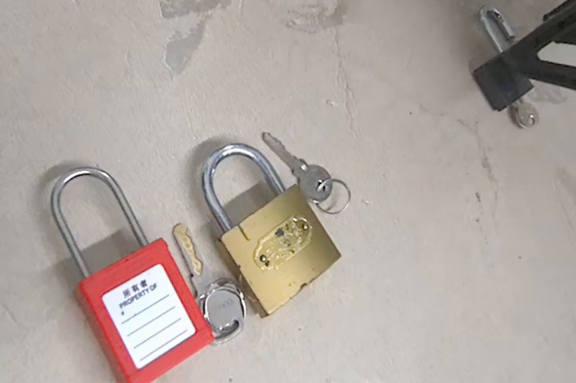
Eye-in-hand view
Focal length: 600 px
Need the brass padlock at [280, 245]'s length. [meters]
0.072 meters
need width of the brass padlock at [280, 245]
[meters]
0.045 meters
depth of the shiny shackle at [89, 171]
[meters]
0.261 meters
